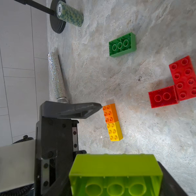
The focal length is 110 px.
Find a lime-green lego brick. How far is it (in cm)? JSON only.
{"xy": [114, 171], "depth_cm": 7.0}
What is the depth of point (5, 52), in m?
0.483
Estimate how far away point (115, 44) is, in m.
0.267
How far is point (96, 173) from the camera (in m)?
0.068
